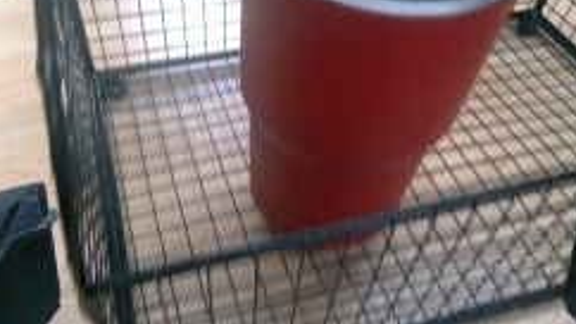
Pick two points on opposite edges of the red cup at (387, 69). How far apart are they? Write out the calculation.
Actual size ≈ 7.4 cm
Opposite edges: (241, 69), (477, 69)
Size in the image = 477 - 241 = 236 px
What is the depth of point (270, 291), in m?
0.232
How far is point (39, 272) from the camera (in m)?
0.078
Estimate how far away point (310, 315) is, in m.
0.225
